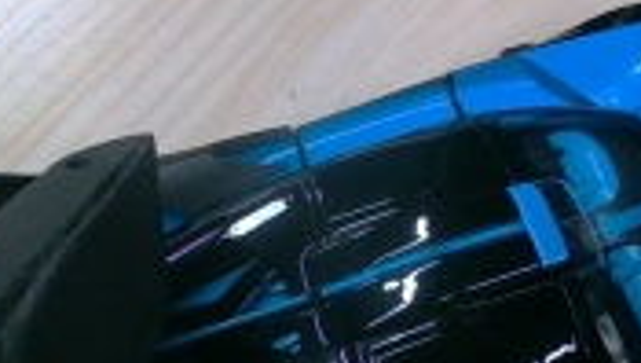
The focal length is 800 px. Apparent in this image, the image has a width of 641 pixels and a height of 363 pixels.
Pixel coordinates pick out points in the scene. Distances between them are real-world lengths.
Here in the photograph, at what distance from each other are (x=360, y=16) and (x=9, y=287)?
0.106 metres

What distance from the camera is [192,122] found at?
15.0cm

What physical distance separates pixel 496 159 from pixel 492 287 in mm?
19

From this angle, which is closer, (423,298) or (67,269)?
(67,269)

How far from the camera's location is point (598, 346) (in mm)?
96

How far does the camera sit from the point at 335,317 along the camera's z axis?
0.314 feet

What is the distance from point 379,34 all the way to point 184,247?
0.232ft

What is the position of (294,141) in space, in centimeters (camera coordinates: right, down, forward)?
(-0.3, -0.6, 11.6)

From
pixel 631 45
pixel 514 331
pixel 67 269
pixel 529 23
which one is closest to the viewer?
pixel 67 269

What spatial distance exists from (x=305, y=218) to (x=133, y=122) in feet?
0.198

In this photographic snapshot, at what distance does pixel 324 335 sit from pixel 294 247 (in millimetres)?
12

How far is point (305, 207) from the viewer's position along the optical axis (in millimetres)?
104

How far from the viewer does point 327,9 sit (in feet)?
0.521

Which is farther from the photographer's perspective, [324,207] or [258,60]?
[258,60]

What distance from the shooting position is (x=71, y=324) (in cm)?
7.2

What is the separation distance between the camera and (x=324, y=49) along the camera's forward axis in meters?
0.155

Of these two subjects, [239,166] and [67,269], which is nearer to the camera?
[67,269]

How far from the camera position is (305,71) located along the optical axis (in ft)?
0.501

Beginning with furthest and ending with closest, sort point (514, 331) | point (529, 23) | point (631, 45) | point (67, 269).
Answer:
point (529, 23) > point (631, 45) > point (514, 331) > point (67, 269)

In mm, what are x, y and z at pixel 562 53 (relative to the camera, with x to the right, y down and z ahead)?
(37, -19, 117)

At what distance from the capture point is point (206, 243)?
103mm

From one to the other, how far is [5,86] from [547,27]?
0.348ft

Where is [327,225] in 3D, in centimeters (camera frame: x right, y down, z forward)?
(0.1, 0.5, 10.1)
